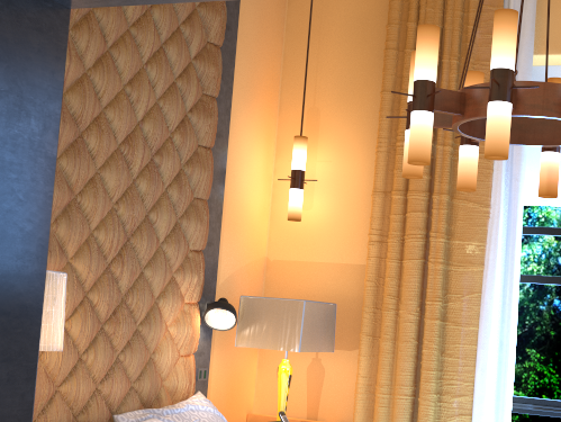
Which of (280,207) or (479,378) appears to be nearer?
(479,378)

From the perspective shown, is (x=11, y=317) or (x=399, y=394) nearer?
(x=11, y=317)

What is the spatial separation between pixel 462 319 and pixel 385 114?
1.34 meters

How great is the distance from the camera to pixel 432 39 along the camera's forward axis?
3817 millimetres

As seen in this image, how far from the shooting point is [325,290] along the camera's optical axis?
6.34 meters

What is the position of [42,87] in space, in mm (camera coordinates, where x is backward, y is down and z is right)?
(-2685, -320, -617)

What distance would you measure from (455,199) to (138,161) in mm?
1922

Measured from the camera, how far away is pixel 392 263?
593 cm

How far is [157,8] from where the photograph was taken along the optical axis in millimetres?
5231

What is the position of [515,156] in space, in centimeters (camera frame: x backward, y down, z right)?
(-581, -32, 138)

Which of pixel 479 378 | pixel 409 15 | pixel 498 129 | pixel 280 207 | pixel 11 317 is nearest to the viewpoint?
pixel 11 317

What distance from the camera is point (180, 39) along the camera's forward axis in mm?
5413

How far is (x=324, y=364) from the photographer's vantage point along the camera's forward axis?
6.27 metres

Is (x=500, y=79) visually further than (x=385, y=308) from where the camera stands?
No

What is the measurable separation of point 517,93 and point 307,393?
3.13 m

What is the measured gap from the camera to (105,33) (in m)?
4.86

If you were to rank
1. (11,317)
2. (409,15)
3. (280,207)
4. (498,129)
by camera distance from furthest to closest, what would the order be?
(280,207)
(409,15)
(498,129)
(11,317)

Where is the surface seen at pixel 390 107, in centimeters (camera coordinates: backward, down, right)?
(-611, -63, 68)

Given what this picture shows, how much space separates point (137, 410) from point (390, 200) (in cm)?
202

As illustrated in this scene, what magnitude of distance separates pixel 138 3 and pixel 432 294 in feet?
11.6

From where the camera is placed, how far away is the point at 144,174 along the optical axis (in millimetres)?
5159

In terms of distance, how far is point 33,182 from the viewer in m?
2.66

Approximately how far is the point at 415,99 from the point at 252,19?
270cm
